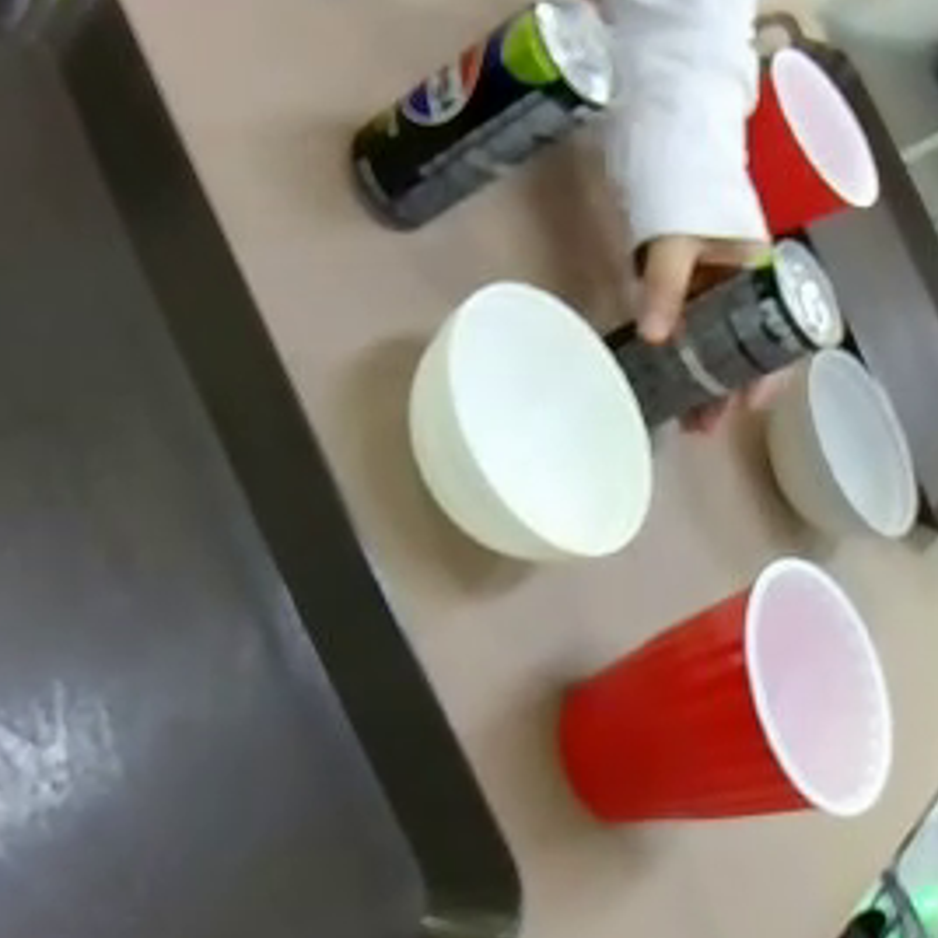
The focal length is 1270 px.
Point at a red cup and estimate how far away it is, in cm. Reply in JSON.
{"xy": [645, 743], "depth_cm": 41.0}
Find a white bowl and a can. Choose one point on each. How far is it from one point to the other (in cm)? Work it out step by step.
White bowl: pixel (526, 425), depth ≈ 45.7 cm
Can: pixel (537, 75), depth ≈ 43.1 cm
Difference across the image ≈ 12.4 cm
Depth difference = 45.7 - 43.1 = 2.6 cm
Distance = √(difference across the image² + depth difference²) = √(12.4² + 2.6²) = 12.7 cm
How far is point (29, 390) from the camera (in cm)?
35.5
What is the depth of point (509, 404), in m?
0.453
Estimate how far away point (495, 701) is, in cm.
43.2
